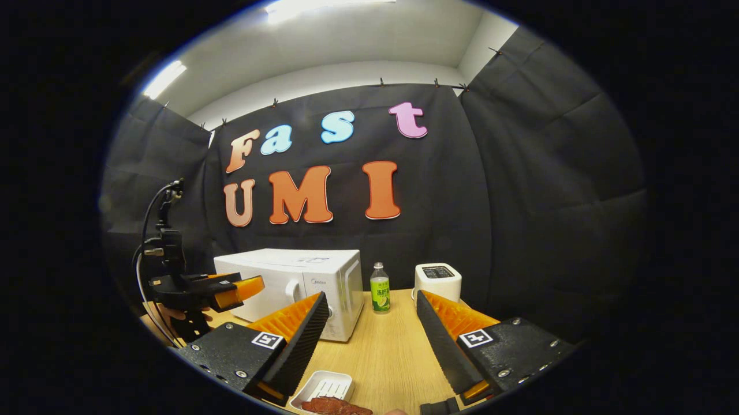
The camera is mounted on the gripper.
Question: need distance the microwave at column 300, row 282 to the green-labelled bottle at column 379, row 287
[cm]
Answer: 26.7 centimetres

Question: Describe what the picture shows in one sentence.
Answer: A fisheye view shows black and orange gripper jaws over a wooden table with a white microwave, a bottle, another small white appliance and a white dish, in front of a black curtain with colourful letters.

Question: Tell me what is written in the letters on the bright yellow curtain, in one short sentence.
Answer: The curtain is black, not yellow, and the letters on it read "Fast UMI".

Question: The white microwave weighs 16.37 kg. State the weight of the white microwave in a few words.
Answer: 16.37 kg

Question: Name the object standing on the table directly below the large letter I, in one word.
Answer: Bottle

Question: Can you tell how far the white appliance at column 437, row 282 is from the camera? [cm]
Answer: 42.0 centimetres

Question: What's the straight distance from the spot at pixel column 333, row 140 over to the white appliance at column 437, row 282? [cm]
Answer: 83.5 centimetres

Question: Depth reading at the microwave at column 300, row 282? [cm]
Answer: 35.4 centimetres

